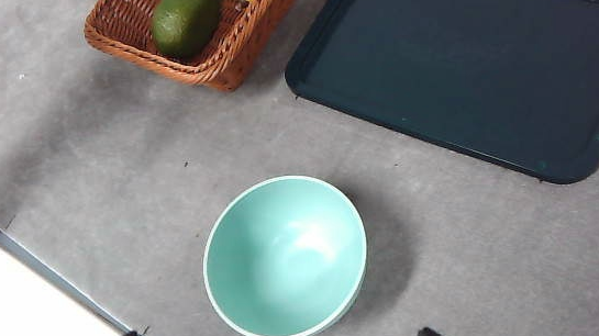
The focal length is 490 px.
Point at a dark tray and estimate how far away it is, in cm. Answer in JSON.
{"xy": [494, 66], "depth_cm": 39.3}
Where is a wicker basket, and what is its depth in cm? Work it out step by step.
Location: (118, 31)
Endpoints: (85, 28), (274, 28)
Size in the image = 274 − 85 = 189 px
Actual size ≈ 18.9 cm
Depth = focal length × actual size / size in the image = 490 × 18.9 / 189 = 49.0 cm
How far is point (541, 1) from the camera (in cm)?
39.9
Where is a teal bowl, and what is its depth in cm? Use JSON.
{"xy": [286, 247], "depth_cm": 39.8}
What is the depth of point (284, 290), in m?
0.387
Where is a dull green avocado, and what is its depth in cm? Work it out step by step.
Location: (186, 17)
Endpoints: (152, 17), (219, 17)
Size in the image = 219 − 152 = 67 px
Actual size ≈ 6.5 cm
Depth = focal length × actual size / size in the image = 490 × 6.5 / 67 = 47.5 cm
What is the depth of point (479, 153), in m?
0.368
